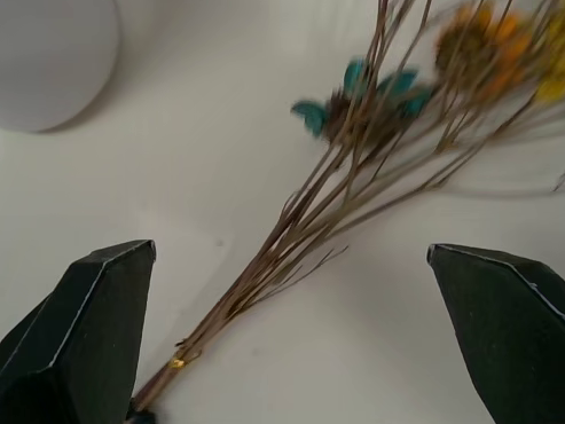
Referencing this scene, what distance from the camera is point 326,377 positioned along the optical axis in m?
0.17

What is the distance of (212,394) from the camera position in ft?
0.57

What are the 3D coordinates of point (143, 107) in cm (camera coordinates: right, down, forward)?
(-6.3, -4.8, 20.1)

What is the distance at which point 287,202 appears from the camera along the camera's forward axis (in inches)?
7.22

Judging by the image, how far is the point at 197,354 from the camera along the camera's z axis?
178 millimetres

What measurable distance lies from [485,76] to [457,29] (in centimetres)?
2.2

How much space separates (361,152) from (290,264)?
0.05 metres

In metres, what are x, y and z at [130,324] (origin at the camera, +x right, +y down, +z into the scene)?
(-0.029, 0.021, 0.084)

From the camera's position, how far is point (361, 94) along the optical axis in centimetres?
17.0

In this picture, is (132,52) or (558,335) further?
(132,52)

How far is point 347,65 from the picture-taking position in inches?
7.50

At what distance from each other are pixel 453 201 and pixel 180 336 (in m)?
0.12

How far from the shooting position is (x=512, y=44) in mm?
162

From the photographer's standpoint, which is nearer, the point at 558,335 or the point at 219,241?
the point at 558,335

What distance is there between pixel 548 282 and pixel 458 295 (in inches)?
0.88

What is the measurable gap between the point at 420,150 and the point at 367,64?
3.9cm

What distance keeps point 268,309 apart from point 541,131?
12.4 centimetres

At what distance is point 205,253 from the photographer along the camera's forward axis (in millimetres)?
185

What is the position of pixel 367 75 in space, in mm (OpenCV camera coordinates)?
(32, -52, 175)

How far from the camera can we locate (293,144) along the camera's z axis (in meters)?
0.19

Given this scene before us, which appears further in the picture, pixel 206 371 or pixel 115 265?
pixel 206 371
